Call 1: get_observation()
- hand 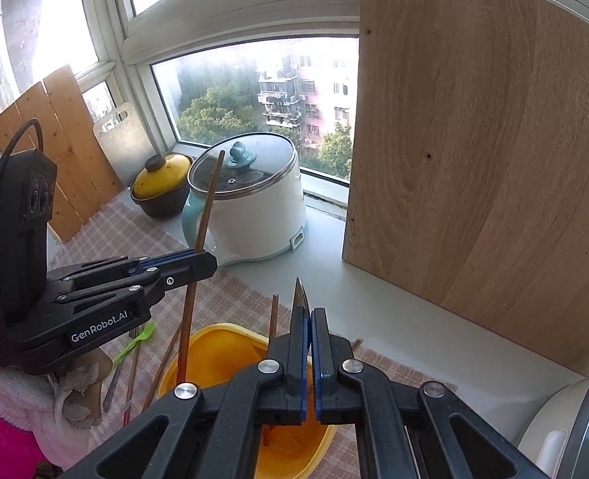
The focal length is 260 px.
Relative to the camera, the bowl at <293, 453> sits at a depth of 23 centimetres.
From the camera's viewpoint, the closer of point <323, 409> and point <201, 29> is point <323, 409>.
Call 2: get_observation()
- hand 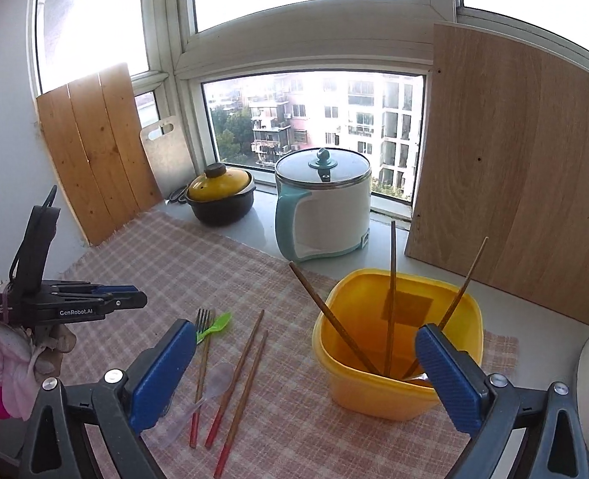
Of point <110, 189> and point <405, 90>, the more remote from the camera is point <110, 189>.
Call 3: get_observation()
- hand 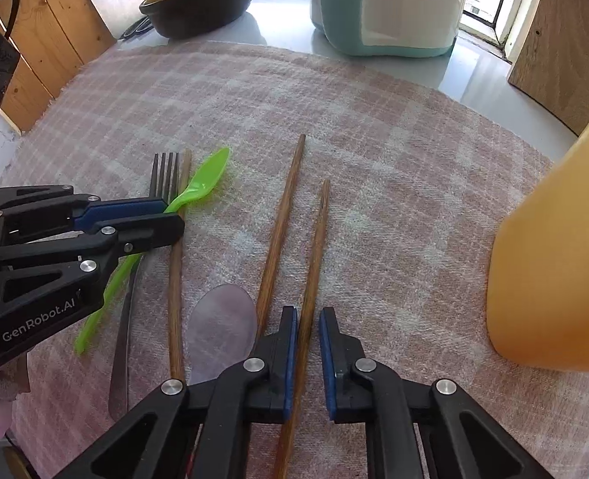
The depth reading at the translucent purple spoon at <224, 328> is 13 centimetres.
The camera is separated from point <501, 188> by 14 centimetres.
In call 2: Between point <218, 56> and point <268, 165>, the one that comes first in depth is point <218, 56>.
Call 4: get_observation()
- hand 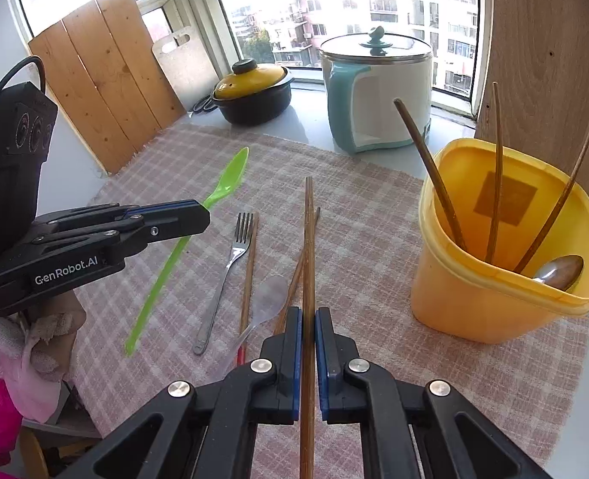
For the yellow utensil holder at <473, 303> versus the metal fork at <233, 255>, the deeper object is the metal fork.
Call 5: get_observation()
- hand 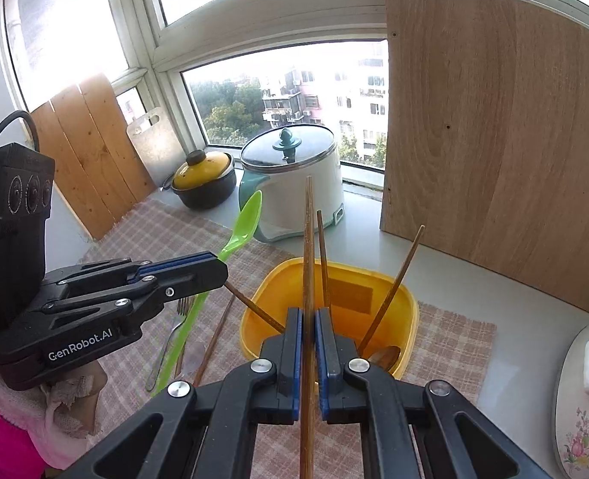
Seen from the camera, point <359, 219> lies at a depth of 49 centimetres.
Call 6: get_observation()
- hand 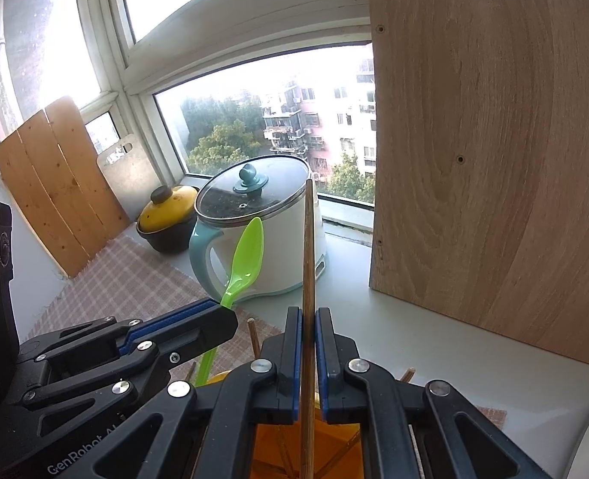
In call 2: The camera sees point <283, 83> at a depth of 56 centimetres.
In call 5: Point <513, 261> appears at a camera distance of 31 centimetres.
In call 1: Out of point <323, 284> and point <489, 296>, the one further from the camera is point <323, 284>.
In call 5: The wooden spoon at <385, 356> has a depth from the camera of 21 centimetres.
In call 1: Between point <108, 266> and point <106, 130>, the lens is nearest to point <108, 266>.
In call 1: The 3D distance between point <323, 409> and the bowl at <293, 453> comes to 26 centimetres.
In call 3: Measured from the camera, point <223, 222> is 15 centimetres away.
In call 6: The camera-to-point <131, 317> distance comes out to 41 centimetres.
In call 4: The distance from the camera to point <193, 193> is 41 centimetres.
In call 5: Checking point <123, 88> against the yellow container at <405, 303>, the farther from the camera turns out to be point <123, 88>.
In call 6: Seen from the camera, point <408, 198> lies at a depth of 26 centimetres.
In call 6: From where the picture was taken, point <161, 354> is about 9 centimetres away.
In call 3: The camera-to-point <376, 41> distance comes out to 18 centimetres.
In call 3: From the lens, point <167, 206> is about 15 centimetres away.
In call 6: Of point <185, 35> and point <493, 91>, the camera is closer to point <493, 91>.
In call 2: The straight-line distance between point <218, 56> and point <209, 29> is 9 centimetres.
